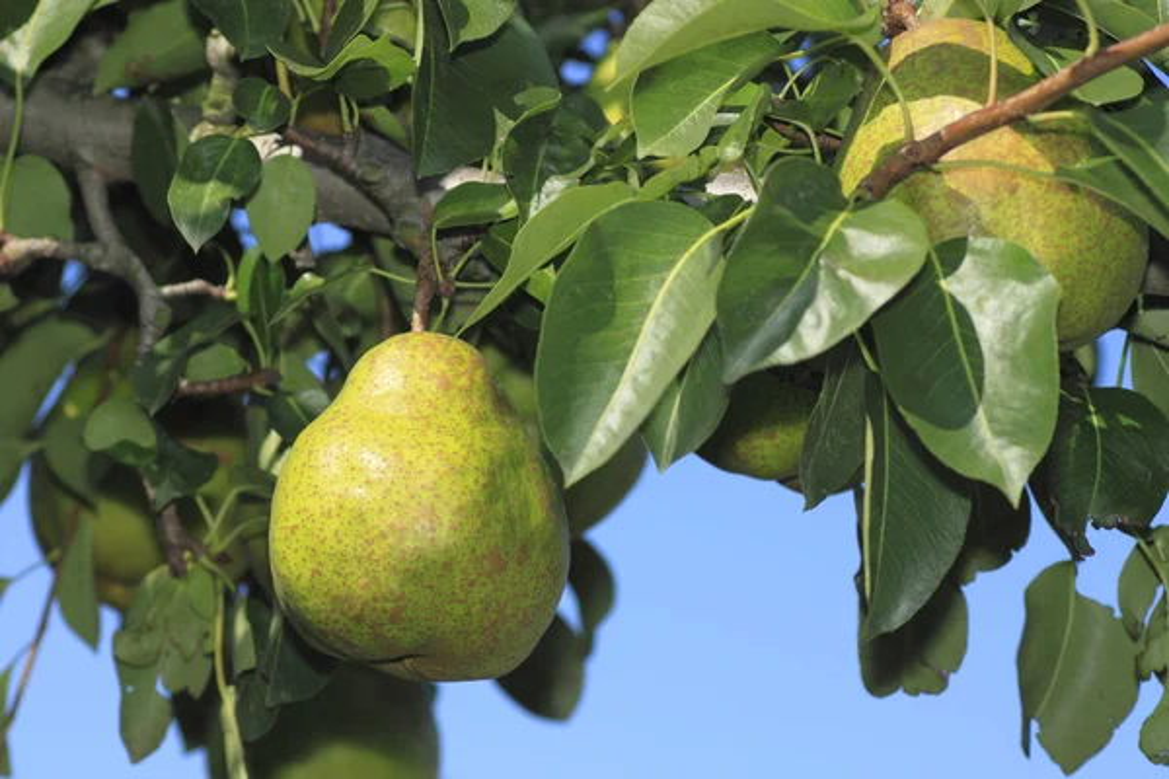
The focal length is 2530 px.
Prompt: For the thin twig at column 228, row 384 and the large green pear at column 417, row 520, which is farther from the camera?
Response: The thin twig is the farther one.

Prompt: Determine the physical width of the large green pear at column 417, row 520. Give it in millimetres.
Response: I'd put it at 83 millimetres.

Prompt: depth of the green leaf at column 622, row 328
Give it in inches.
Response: Roughly 24.8 inches from the viewpoint.

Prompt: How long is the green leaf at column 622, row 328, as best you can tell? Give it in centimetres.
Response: About 7.6 centimetres, I think.

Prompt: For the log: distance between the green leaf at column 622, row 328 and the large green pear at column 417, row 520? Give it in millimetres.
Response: 98 millimetres

